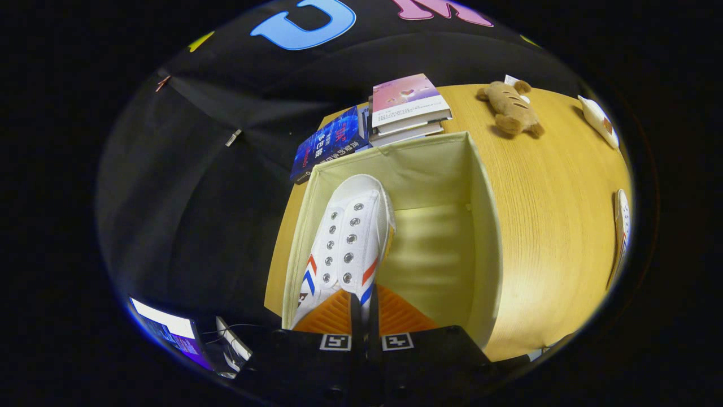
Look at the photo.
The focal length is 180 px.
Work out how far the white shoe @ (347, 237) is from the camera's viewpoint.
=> about 14.7 centimeters
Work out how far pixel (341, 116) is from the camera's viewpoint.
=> about 48.4 centimeters
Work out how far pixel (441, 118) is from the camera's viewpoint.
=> about 29.2 centimeters
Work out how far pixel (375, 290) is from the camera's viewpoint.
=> about 12.2 centimeters
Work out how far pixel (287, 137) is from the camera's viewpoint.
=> about 84.9 centimeters
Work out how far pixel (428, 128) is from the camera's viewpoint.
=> about 32.0 centimeters
